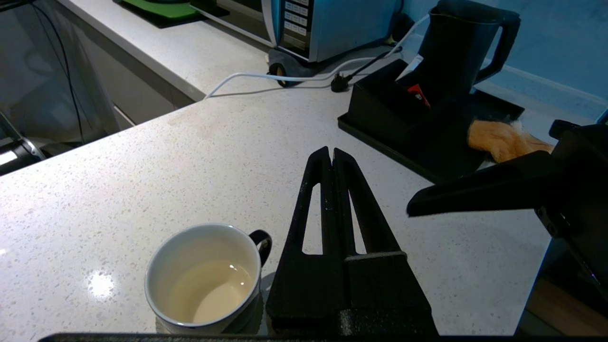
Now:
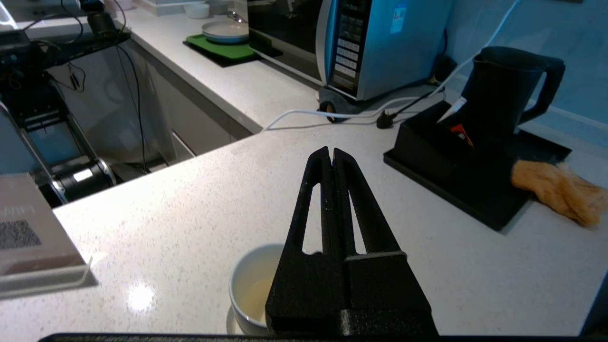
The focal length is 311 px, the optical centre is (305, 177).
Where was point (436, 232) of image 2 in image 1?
[393, 199]
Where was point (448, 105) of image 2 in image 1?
[405, 64]
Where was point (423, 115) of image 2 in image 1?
[379, 75]
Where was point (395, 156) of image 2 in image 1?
[350, 120]
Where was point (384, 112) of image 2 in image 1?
[338, 74]
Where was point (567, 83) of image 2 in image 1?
[521, 40]
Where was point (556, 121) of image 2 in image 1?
[510, 80]
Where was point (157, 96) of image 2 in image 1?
[91, 65]
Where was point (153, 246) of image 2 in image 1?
[69, 236]
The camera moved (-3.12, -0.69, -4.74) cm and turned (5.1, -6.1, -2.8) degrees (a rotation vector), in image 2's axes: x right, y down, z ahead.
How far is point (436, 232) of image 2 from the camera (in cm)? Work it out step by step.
Same point in image 1: (393, 199)
Lens distortion: small
Corrected for the turn = (393, 199) rotated by (-5.1, 6.1, 2.8) degrees = (429, 234)
Parallax in x = 429 - 436 = -7 px, too small to triangulate
Depth ≈ 48.5 cm
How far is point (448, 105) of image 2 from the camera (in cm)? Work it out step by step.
Same point in image 1: (405, 64)
Lens distortion: small
Corrected for the turn = (405, 64) rotated by (-5.1, 6.1, 2.8) degrees = (445, 96)
Parallax in y = 96 - 105 = -9 px, too small to triangulate
Depth ≈ 63.9 cm
